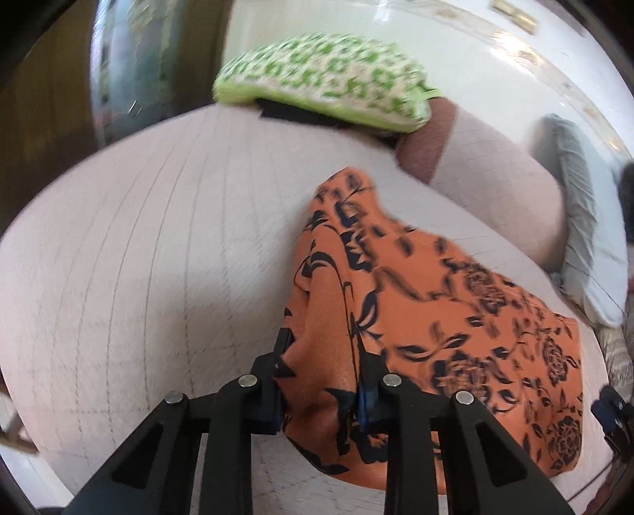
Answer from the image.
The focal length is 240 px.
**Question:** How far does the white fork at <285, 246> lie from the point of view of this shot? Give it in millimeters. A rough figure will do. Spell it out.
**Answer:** not found

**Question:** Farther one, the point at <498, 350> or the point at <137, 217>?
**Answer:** the point at <137, 217>

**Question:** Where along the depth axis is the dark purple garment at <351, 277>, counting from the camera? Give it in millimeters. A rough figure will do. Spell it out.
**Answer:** not in frame

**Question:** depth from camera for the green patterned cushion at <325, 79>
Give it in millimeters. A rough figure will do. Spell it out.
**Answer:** three hundred forty-seven millimetres

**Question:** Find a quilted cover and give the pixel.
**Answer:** <138, 257>

